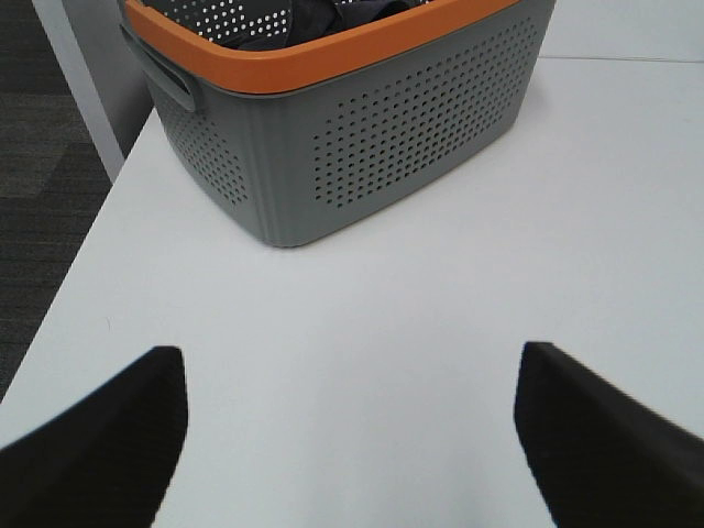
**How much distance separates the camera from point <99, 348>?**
41.3 centimeters

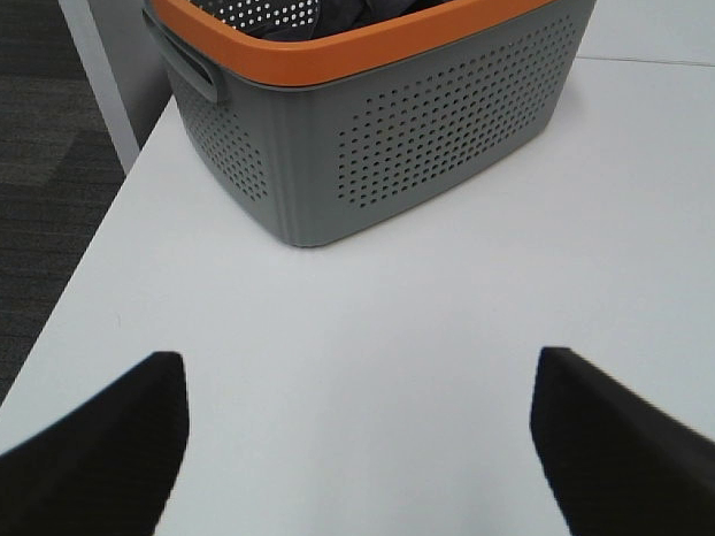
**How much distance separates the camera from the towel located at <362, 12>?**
55.1 centimeters

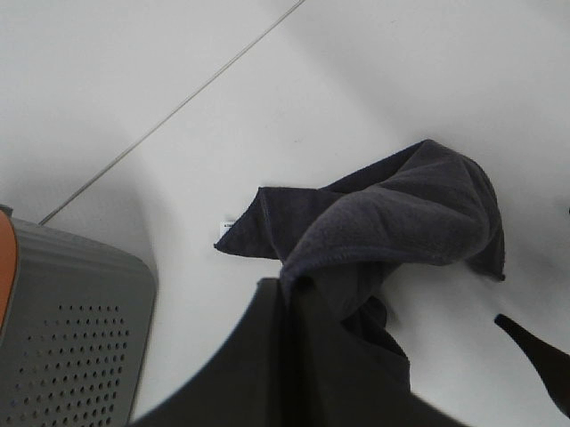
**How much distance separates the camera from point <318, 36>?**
44.8 centimeters

